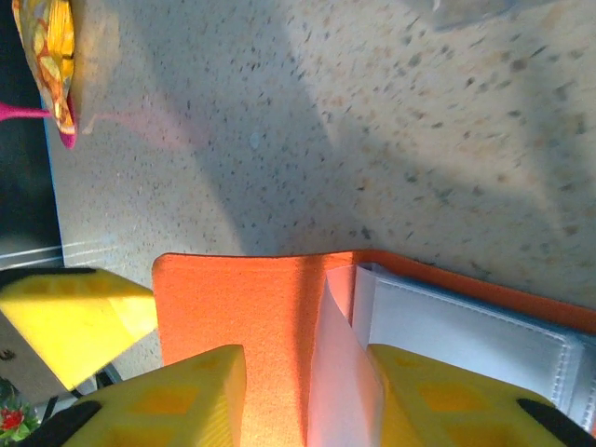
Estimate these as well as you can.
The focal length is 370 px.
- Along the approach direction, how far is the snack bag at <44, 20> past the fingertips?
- About 27.9 cm.
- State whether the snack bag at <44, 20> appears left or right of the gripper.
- Left.
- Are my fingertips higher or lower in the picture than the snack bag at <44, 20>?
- Lower.
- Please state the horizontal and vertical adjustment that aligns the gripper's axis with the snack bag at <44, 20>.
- Left: 21.7 cm; up: 9.3 cm.
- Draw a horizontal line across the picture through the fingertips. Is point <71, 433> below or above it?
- Below.
